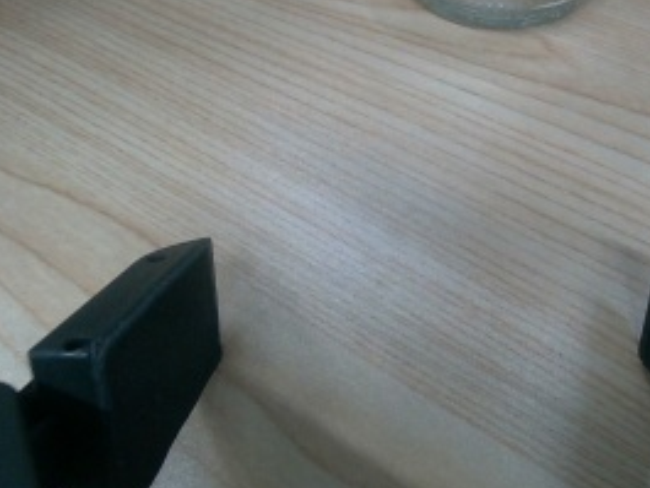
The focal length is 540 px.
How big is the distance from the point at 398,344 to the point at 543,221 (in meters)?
0.042

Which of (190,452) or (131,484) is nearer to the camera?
(131,484)

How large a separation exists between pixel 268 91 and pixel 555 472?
0.106 meters

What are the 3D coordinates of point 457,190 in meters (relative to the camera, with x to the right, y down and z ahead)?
(0.030, -0.012, 0.117)

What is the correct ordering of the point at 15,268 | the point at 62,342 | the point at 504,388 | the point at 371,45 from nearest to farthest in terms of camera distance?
the point at 62,342 < the point at 504,388 < the point at 15,268 < the point at 371,45

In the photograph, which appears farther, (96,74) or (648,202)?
(96,74)

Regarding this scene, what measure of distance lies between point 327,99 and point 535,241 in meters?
0.061

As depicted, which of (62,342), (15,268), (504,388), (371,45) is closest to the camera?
(62,342)

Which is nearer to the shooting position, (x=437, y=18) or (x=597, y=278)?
(x=597, y=278)

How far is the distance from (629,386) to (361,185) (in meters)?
0.068

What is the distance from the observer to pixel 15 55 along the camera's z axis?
15.0 cm

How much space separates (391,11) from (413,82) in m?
0.027

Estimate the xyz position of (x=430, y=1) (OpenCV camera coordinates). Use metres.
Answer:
(0.029, -0.067, 0.144)

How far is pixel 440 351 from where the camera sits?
0.328 ft

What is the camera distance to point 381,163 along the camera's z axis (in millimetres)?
122

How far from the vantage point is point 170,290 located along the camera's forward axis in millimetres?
76

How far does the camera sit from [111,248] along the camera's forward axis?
0.118m

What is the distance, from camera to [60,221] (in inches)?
4.83

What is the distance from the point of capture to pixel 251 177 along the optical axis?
0.406 ft

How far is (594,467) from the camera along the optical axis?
0.288ft

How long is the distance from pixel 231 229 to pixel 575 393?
0.076 meters

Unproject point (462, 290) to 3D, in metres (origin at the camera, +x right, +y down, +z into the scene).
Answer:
(0.028, 0.009, 0.105)

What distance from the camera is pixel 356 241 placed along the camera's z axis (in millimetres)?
113
